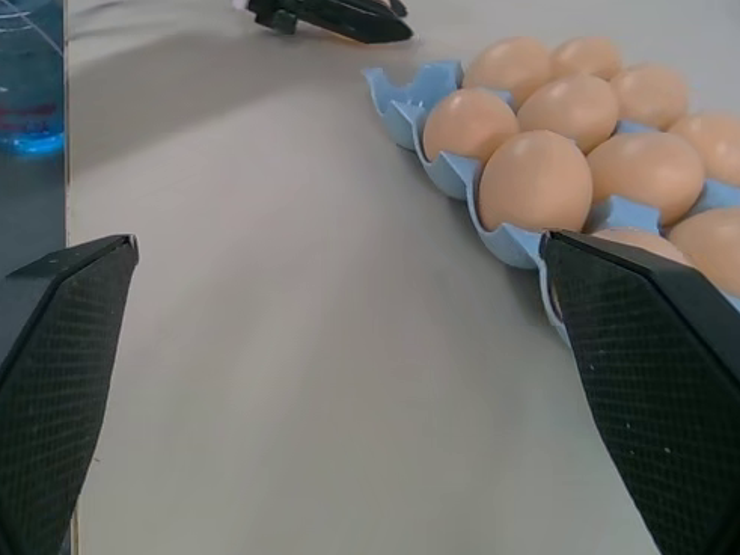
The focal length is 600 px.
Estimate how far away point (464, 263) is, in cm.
25.0
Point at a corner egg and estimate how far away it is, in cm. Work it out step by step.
Position in the image: (577, 106)
Edge pixels: (534, 94), (615, 123)
Apparent span = √((615 − 534)² + (123 − 94)²) = 86 px
Physical span ≈ 3.7 cm
Depth = focal length × physical span ÷ apparent span = 600 × 3.7 ÷ 86 = 25.8 cm
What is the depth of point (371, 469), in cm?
17.5
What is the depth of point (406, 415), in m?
0.190
